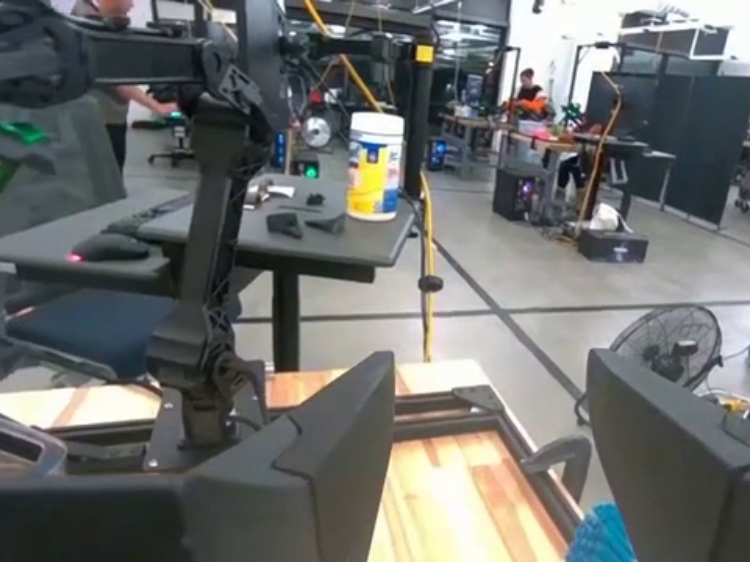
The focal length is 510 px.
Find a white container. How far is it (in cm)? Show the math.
Position in the image: (374, 163)
Edge pixels: (348, 165), (400, 168)
Size in the image = √((400 - 348)² + (168 - 165)²) = 52 px
True size ≈ 10.5 cm
Distance = focal length × true size / size in the image = 510 × 10.5 / 52 = 103.0 cm
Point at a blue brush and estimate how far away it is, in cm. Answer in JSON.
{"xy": [599, 533], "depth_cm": 32.4}
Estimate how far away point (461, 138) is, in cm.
635.9
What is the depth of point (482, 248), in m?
4.221
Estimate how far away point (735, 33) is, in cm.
475.8
